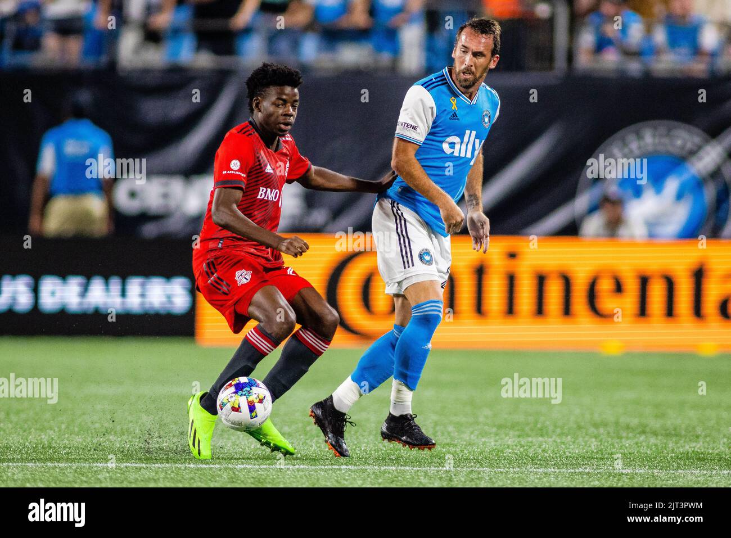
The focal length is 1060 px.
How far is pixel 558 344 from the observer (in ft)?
37.3

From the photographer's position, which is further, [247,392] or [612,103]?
[612,103]

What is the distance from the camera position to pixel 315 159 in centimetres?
1226

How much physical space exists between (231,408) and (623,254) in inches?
281

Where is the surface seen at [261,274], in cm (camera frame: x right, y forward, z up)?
(-55, 558, -3)

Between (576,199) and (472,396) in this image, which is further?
(576,199)

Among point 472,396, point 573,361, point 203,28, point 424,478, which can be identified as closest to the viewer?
point 424,478

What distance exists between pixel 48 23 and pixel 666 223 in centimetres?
765

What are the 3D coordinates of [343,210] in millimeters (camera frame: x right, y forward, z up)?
(-258, 12258, 679)

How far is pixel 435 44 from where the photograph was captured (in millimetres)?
12188

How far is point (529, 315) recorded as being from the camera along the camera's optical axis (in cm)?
1137

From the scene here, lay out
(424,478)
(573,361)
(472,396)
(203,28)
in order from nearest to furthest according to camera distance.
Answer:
(424,478) → (472,396) → (573,361) → (203,28)

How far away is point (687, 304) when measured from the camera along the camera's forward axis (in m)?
11.3

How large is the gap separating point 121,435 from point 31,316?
586 centimetres

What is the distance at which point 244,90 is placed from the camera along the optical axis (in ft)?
39.1

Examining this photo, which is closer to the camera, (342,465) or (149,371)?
(342,465)

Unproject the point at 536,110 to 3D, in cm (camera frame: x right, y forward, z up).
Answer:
(199, 1224, 184)

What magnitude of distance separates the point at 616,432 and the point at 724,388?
2.75 meters

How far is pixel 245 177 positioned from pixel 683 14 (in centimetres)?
961

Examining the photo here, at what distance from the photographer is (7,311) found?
11469mm

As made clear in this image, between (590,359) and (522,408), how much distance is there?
10.8 ft

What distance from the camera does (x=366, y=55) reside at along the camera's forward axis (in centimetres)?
1255
